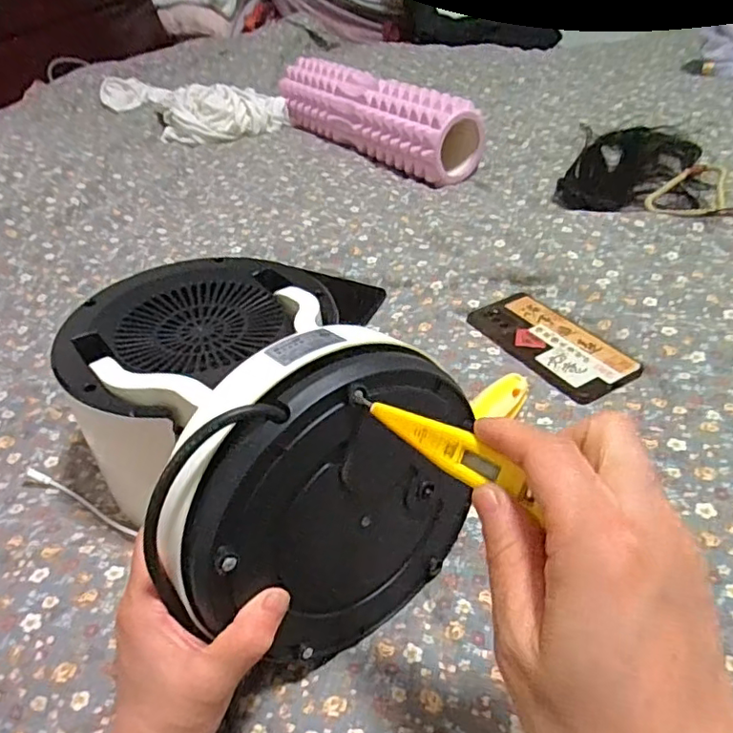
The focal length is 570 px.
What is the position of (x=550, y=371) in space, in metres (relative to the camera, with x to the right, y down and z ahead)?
(0.167, 0.005, 0.516)

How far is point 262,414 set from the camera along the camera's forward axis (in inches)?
10.71

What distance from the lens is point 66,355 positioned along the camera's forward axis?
15.75 inches

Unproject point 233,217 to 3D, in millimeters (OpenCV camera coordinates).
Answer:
(-193, -217, 824)

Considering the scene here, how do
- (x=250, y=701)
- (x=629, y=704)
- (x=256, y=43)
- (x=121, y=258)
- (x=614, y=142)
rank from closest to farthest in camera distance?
(x=629, y=704), (x=250, y=701), (x=121, y=258), (x=614, y=142), (x=256, y=43)

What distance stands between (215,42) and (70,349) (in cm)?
157.8

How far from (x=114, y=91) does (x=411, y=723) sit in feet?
4.481

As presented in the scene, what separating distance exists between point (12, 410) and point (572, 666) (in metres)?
0.560

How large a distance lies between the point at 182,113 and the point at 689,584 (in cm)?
115.0

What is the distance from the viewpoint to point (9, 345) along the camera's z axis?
64.6cm

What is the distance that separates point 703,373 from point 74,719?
527mm

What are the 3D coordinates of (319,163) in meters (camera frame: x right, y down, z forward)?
(-0.080, -0.342, 0.957)

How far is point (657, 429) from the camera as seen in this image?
1.456 feet

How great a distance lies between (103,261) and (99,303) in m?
0.343

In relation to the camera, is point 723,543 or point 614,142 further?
point 614,142

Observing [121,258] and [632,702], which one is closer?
[632,702]

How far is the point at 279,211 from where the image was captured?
82.2 cm

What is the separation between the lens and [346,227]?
0.779m

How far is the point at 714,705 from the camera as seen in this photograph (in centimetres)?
16.2

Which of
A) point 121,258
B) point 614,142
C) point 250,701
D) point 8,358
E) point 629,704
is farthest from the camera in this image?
point 614,142

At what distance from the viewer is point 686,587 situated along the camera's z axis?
0.557 feet

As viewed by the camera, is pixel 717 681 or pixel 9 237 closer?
pixel 717 681

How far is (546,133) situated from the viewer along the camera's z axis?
3.142ft
